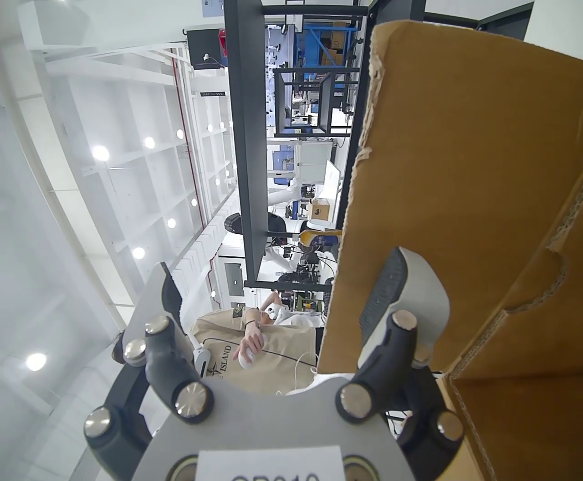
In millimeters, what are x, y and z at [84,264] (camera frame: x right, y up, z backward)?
(-3343, -415, -3592)

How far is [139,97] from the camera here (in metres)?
4.119

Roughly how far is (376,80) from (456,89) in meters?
0.034

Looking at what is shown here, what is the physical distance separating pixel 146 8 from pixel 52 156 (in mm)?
2463

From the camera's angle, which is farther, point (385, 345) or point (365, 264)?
point (365, 264)

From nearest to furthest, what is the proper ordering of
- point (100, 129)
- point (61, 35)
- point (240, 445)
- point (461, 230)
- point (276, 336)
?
point (240, 445), point (461, 230), point (276, 336), point (61, 35), point (100, 129)

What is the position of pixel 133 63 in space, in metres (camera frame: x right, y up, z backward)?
(-2.791, 3.299, -3.823)

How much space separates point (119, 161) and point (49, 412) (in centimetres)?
424.8

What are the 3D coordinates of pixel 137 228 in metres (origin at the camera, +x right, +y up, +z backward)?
(-2.867, 0.212, -4.296)

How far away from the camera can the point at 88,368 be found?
3784 mm

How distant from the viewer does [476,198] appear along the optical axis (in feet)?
0.312

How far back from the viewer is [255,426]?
0.169 ft

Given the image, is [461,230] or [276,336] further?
[276,336]

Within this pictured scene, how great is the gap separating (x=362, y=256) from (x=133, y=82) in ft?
18.615

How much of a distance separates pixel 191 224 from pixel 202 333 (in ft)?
16.690

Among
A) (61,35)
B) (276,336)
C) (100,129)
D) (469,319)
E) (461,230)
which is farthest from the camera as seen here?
(100,129)

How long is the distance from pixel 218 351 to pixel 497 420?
37.61 inches

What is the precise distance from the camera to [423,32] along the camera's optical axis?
0.078 meters

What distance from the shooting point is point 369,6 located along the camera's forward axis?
519mm

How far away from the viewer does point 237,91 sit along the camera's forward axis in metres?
0.462

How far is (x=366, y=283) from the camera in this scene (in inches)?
4.75

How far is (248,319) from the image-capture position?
3.320ft

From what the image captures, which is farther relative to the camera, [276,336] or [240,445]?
[276,336]
